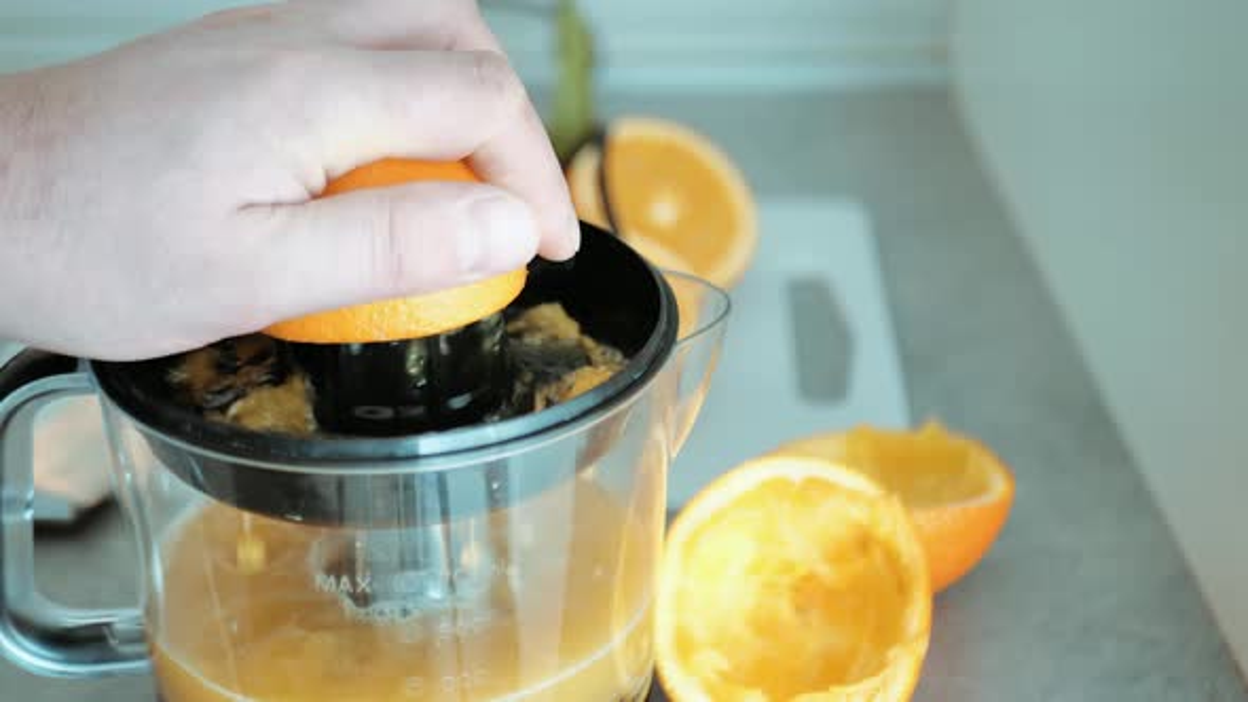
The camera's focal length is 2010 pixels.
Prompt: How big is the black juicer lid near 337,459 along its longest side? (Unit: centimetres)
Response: 14.2

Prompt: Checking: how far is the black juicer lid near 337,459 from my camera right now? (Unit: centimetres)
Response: 52.0

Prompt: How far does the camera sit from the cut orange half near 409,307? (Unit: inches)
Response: 21.2

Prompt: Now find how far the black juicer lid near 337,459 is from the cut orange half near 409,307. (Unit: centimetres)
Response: 4.7

